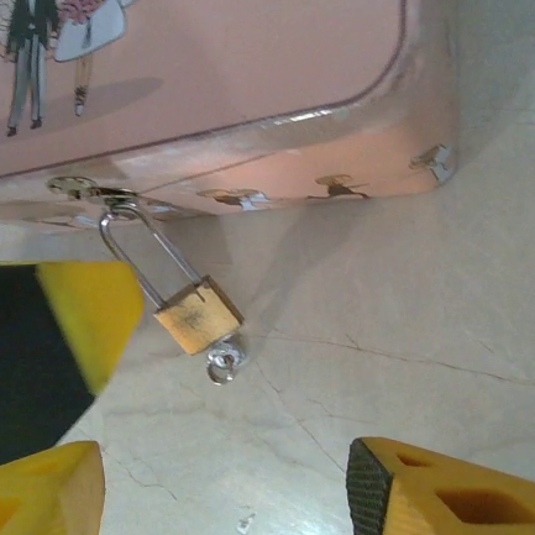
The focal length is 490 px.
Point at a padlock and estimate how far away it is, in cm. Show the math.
Position in the image: (200, 315)
Edge pixels: (106, 211), (242, 363)
Apparent size = sqrt((242 - 106)**2 + (363 - 211)**2) = 204 px
Actual size ~ 8.9 cm
Distance = focal length * actual size / apparent size = 490 * 8.9 / 204 = 21.4 cm
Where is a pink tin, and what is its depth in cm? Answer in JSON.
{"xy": [214, 99], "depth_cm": 13.6}
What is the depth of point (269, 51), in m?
0.127
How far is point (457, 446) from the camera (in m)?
0.169
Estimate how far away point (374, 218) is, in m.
0.194
